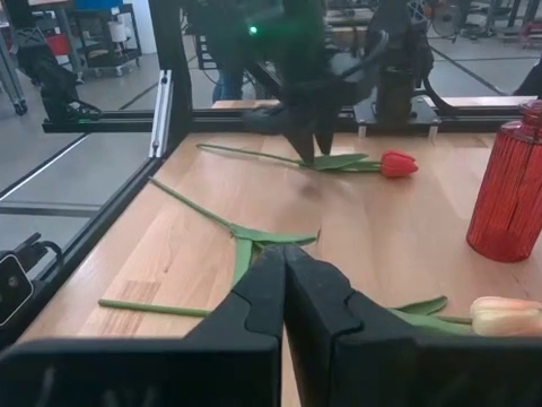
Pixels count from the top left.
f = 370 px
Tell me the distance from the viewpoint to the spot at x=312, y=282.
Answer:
~7.9 centimetres
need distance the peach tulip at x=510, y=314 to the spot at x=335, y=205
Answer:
~20.7 centimetres
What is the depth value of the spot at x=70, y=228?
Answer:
~174.3 centimetres
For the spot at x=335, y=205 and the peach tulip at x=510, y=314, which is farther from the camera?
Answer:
the spot at x=335, y=205
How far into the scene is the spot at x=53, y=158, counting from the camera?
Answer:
~234.3 centimetres
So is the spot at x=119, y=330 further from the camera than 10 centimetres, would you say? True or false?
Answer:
true
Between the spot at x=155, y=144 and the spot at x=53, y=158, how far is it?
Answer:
~220.5 centimetres
